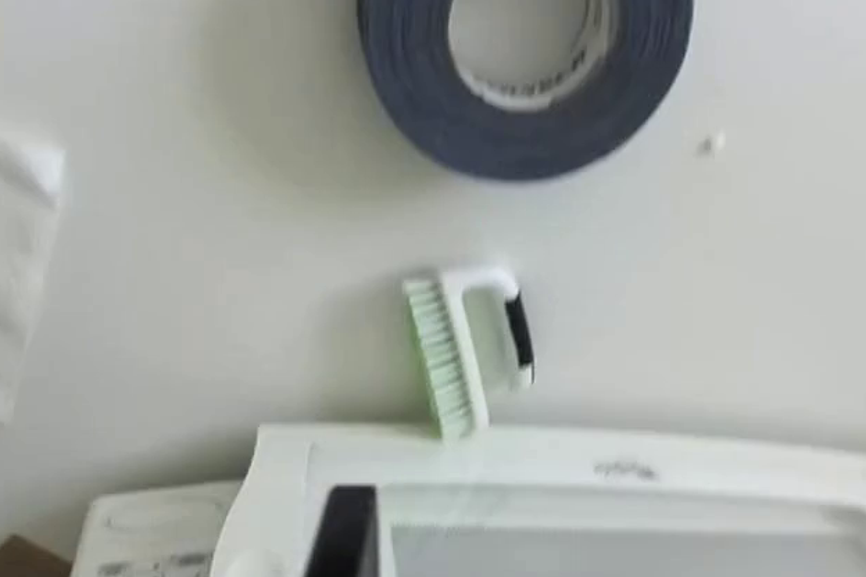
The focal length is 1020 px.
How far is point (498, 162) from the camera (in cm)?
50.2
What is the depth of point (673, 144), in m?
0.55
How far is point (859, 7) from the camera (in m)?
0.52
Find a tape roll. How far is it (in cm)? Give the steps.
Position in the image: (525, 129)
Endpoints: (362, 42), (687, 42)
Size in pixels = 687 − 362 = 325 px
Real size ≈ 15.0 cm
Depth = focal length × real size / size in pixels = 1020 × 15.0 / 325 = 47.1 cm
